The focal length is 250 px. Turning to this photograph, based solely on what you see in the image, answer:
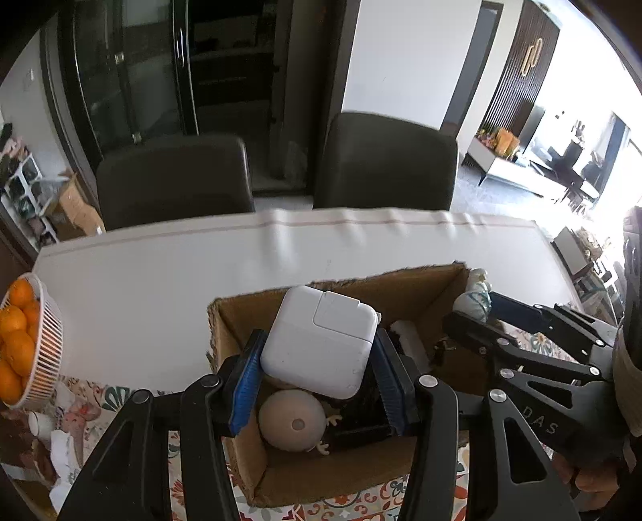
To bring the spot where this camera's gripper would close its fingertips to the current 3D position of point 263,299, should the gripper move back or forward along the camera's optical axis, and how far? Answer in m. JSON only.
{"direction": "forward", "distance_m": 0.044}

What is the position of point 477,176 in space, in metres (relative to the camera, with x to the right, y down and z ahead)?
(1.732, -1.054, 2.136)

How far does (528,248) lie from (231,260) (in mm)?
710

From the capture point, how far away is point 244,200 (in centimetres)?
44.0

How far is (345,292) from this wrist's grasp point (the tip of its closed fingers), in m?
0.07

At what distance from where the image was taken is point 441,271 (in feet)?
0.68

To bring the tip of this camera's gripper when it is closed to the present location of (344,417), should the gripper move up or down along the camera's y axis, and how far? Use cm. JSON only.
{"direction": "down", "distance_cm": 12.2}

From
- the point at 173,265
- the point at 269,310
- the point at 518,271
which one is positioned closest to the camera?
the point at 269,310

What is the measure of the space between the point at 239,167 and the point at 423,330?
0.40 m

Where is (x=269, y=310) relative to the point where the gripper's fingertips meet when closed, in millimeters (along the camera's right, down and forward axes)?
(-38, -5, 58)

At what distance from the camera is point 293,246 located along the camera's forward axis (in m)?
0.39

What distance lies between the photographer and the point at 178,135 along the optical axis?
102.7cm

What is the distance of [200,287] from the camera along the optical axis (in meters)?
0.34

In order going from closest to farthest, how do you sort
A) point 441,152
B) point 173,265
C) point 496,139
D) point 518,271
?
point 173,265 < point 518,271 < point 441,152 < point 496,139

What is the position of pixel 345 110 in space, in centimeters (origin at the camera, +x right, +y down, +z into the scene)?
(13.2, -78.9, 100.4)

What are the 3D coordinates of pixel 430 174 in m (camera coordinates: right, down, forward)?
(0.305, -0.269, 0.585)

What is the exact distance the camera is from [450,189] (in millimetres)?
610

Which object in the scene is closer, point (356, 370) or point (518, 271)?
point (356, 370)

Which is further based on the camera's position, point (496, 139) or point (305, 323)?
point (496, 139)

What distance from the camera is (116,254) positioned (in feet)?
1.13

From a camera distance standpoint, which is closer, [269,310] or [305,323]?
[305,323]

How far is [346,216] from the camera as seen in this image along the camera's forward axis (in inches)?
17.40

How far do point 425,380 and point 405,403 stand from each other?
0.040ft

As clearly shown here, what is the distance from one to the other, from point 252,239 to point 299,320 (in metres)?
0.32

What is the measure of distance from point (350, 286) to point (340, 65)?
109.7cm

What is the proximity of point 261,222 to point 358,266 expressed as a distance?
0.594 feet

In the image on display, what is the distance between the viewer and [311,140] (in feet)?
4.41
